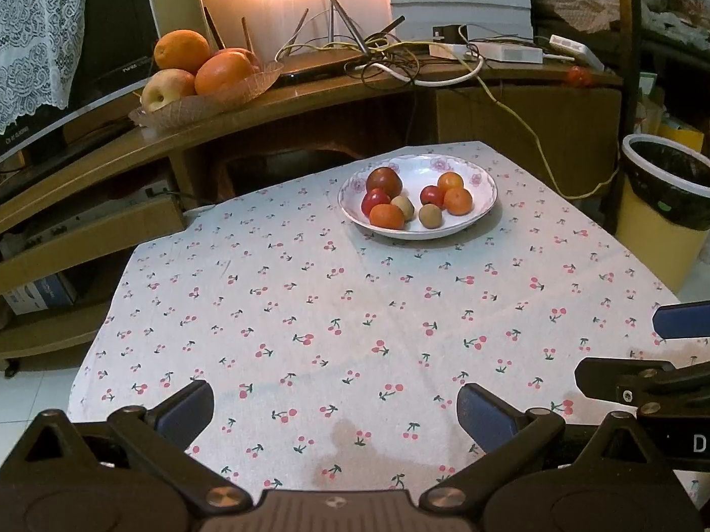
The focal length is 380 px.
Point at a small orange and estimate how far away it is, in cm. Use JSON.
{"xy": [456, 199], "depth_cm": 38.2}
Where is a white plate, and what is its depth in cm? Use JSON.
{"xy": [417, 171], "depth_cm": 46.4}
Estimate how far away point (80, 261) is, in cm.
50.7
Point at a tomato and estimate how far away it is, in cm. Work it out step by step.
Position in the image: (383, 178)
Edges: (369, 175), (402, 188)
Apparent size = √((402 − 369)² + (188 − 175)²) = 35 px
True size ≈ 4.1 cm
Distance from the camera = focal length × true size ÷ apparent size = 380 × 4.1 ÷ 35 = 44.5 cm
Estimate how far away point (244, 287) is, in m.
0.383
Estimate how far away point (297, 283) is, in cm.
37.4
